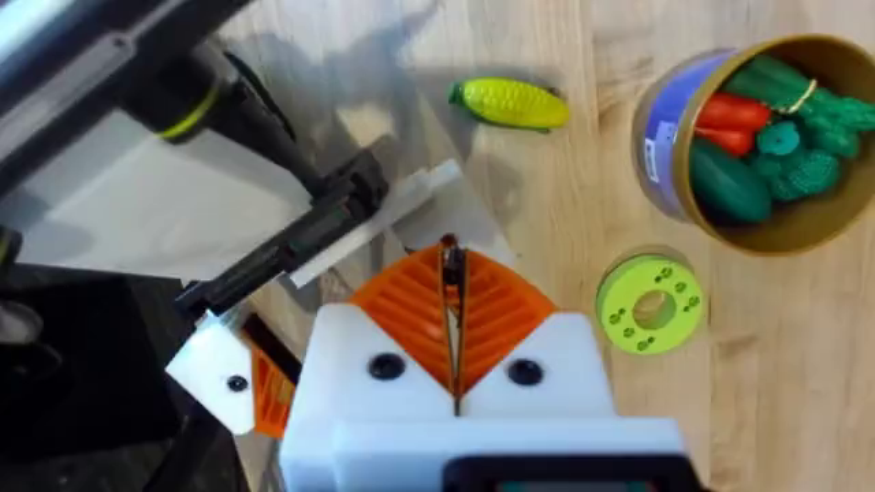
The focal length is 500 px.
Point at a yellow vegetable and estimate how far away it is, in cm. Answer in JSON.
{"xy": [506, 101], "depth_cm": 35.8}
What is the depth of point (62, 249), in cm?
13.7
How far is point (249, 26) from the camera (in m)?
0.364
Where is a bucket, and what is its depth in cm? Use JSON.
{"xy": [810, 220], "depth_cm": 34.7}
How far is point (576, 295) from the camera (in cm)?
43.9
